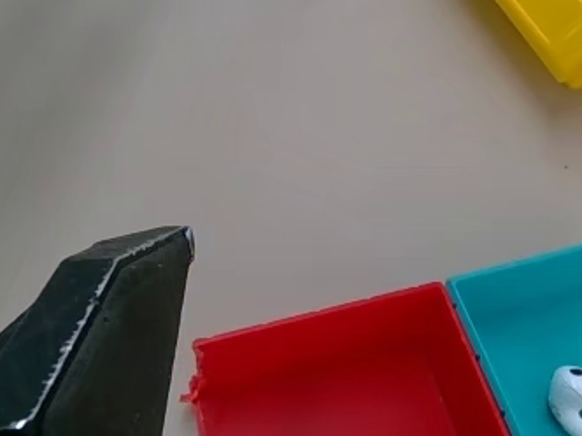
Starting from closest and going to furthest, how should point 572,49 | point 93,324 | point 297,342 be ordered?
point 93,324 → point 297,342 → point 572,49

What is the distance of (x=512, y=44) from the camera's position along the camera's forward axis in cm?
29.2

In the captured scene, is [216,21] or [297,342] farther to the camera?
[216,21]

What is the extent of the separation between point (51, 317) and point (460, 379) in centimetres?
14.2

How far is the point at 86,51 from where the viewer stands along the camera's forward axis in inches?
10.63

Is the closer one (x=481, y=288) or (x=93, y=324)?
(x=93, y=324)

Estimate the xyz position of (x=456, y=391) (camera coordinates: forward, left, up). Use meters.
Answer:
(0.189, -0.046, -0.048)

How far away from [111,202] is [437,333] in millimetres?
113

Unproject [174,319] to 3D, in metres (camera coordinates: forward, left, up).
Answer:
(0.095, 0.015, -0.014)

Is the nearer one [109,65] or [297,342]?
[297,342]

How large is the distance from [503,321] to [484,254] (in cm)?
2.6

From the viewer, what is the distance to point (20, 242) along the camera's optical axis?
0.221 meters

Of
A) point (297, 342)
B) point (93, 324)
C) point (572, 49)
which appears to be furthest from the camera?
point (572, 49)

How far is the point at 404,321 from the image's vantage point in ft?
0.649

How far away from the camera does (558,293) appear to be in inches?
8.63

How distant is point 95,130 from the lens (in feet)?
0.816

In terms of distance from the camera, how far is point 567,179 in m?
0.251

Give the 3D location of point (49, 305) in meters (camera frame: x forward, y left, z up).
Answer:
(0.070, 0.023, -0.009)

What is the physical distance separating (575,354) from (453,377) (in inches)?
1.85

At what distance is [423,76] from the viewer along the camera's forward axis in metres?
0.276

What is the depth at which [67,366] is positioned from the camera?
0.063m

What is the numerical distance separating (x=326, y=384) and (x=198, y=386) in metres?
0.036

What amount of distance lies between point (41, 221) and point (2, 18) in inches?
3.89
